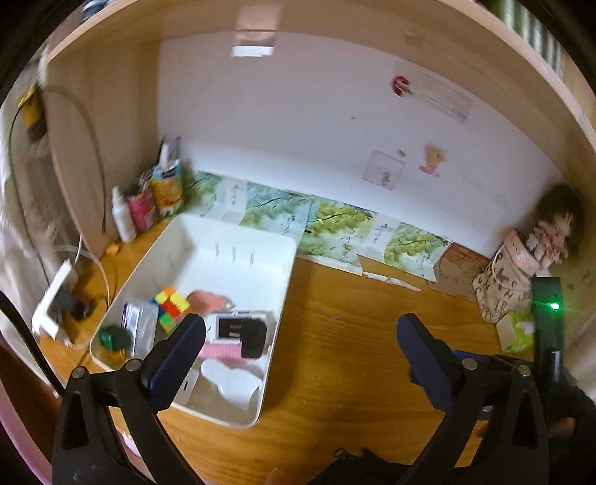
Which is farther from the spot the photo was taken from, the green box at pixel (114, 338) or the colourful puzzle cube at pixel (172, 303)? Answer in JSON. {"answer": "colourful puzzle cube"}
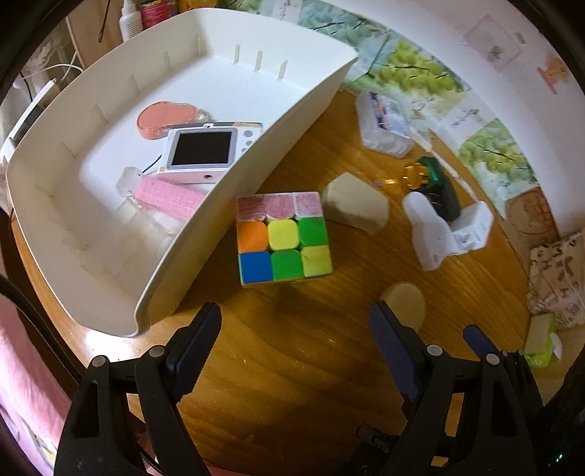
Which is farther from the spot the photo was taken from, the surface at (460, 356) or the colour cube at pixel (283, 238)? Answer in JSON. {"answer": "surface at (460, 356)"}
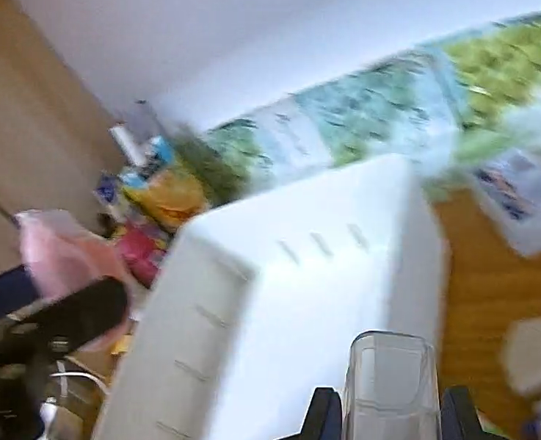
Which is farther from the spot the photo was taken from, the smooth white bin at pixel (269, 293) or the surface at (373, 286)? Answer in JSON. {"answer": "smooth white bin at pixel (269, 293)"}
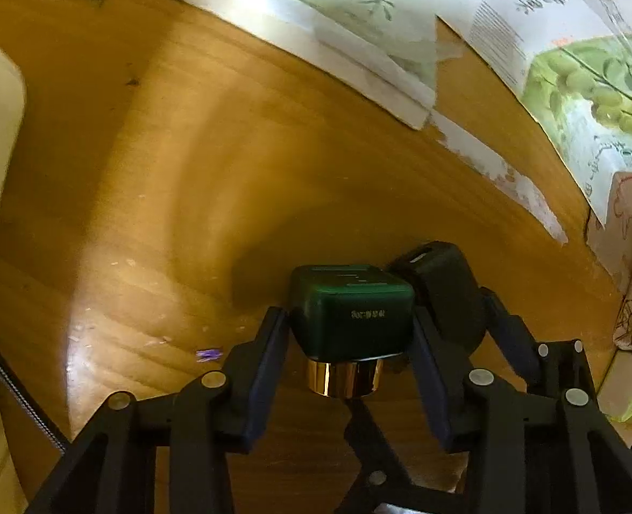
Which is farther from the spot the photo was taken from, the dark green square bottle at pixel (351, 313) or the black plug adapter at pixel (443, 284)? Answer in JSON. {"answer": "black plug adapter"}
